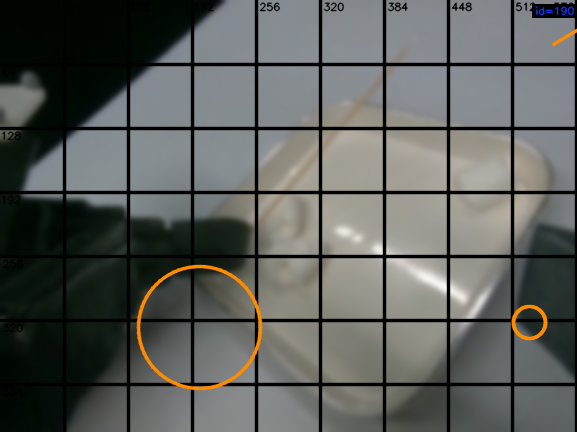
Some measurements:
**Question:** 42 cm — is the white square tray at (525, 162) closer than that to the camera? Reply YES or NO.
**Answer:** YES

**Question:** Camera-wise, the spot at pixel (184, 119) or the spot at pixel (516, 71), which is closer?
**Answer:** the spot at pixel (516, 71)

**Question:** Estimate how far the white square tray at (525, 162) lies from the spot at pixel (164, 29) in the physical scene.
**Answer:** 81.3 cm

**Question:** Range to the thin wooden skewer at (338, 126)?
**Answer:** 26.3 cm

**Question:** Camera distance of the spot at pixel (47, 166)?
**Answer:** 41.4 cm

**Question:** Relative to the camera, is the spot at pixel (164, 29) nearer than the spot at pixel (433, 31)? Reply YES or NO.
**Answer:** NO

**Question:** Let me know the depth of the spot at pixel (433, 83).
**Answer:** 26.2 cm

